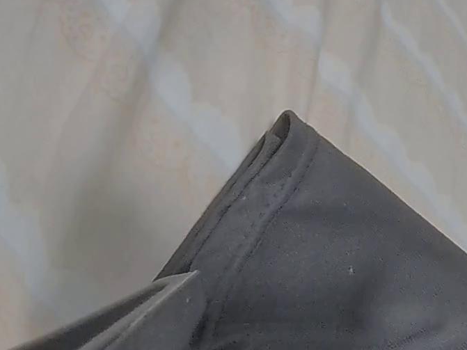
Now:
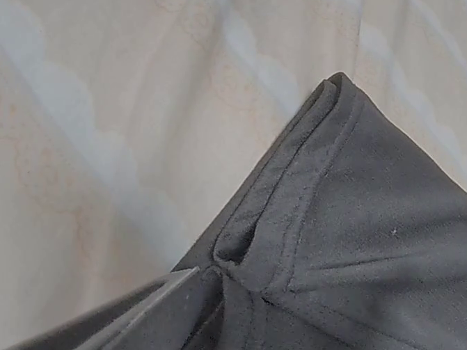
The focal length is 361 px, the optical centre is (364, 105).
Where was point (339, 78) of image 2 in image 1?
[286, 123]
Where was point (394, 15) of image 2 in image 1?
[362, 41]
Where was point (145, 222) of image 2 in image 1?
[64, 302]
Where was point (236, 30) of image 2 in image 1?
[168, 77]
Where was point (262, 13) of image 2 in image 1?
[199, 53]
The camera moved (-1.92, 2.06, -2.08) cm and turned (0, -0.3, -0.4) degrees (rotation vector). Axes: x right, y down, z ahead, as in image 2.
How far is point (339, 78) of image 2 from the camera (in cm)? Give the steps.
Match in image 1: (286, 123)
Lens distortion: small
With the camera's turn undone = (286, 123) rotated by (0, 0.3, 0.4) degrees = (288, 122)
Parallax in x = 288 - 339 = -51 px
Pixels from centre = 288 - 364 = -76 px
Depth = (focal length * move right - pixels from centre * move ahead) / parallax = (361 * (-1.92) - (-76) * (-2.08)) / (-51) = (-693.12 - 158.08) / (-51) = -851.2 / (-51) = 16.7 cm
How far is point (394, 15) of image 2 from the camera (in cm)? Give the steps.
Match in image 1: (362, 41)
Lens distortion: small
With the camera's turn undone = (362, 41) rotated by (0, 0.3, 0.4) degrees = (364, 41)
Parallax in x = 364 - 394 = -30 px
Pixels from centre = 364 - 364 = 0 px
Depth = (focal length * move right - pixels from centre * move ahead) / parallax = (361 * (-1.92) - 0 * (-2.08)) / (-30) = (-693.12 - 0) / (-30) = -693.12 / (-30) = 23.1 cm
